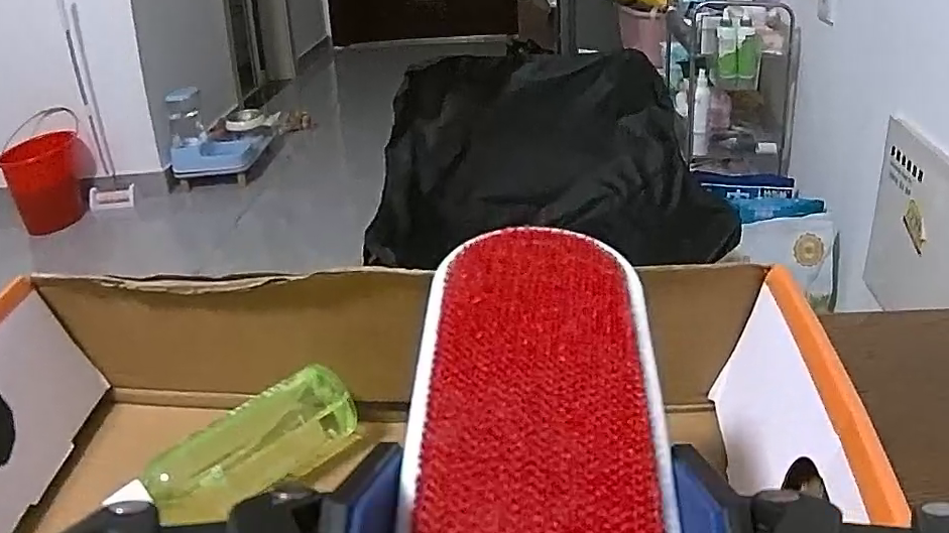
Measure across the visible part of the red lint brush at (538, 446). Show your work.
Actual size ≈ 4.7 cm
Opposite edges: (405, 445), (668, 447)
Size in pixels = √((668 − 405)² + (447 − 445)²) = 263 px
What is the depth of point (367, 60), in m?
3.977
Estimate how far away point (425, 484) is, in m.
0.122
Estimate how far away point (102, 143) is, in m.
2.337
